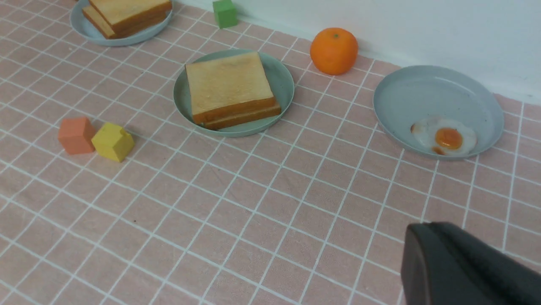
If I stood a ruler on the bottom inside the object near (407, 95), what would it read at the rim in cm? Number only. 1.6
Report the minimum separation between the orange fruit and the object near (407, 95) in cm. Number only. 5.3
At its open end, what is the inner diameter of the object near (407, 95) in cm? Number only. 16.9
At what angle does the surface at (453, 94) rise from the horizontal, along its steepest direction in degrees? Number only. 4
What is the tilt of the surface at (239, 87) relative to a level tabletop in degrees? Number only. 1
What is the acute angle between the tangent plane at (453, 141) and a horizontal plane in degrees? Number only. 7
